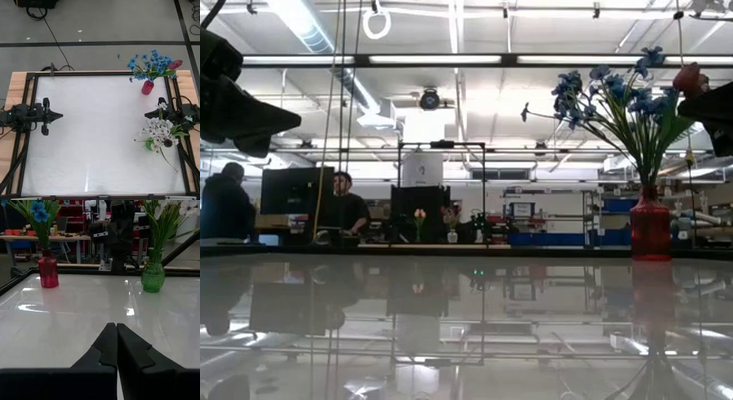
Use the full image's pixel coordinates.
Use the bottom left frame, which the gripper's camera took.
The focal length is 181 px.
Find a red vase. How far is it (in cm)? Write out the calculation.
Location: (48, 270)
Edge pixels: (45, 249), (50, 288)
Size in pixels = √((50 - 45)² + (288 - 249)²) = 39 px
Real size ≈ 12.5 cm
Distance = focal length · real size / size in pixels = 181 · 12.5 / 39 = 58.0 cm
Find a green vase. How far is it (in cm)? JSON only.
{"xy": [152, 278], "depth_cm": 57.1}
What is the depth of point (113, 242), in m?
0.547
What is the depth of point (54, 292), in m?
0.583
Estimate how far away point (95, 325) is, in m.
0.409
